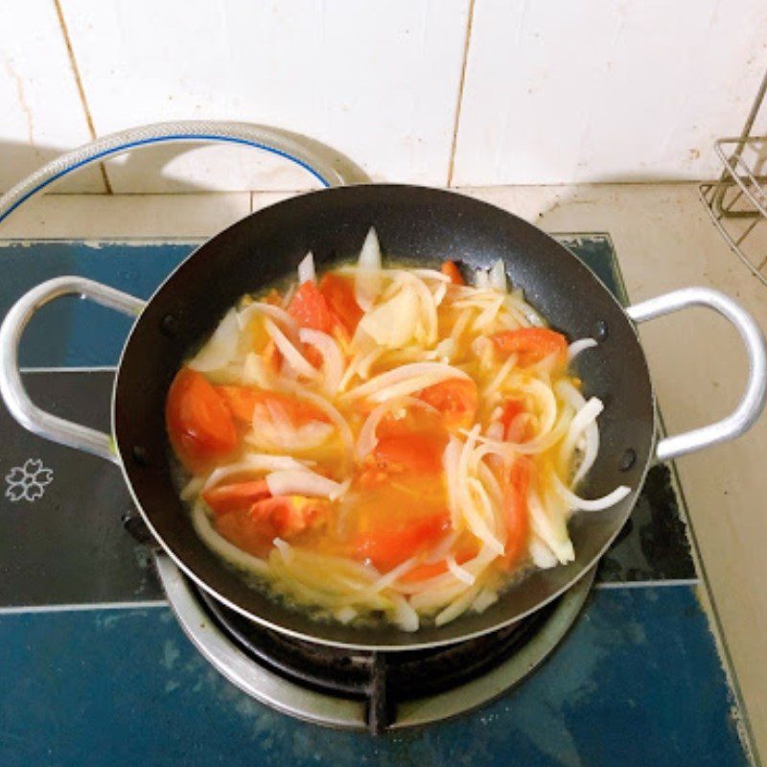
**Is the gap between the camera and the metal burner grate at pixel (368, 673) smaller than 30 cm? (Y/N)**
N.

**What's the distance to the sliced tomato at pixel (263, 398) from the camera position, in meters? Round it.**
0.65 m.

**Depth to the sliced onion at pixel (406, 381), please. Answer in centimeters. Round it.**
66 cm.

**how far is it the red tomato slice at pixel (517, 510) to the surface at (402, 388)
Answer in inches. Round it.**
3 in.

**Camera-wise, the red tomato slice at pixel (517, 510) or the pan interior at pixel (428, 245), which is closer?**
The red tomato slice.

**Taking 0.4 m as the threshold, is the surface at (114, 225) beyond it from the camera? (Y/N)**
Y.

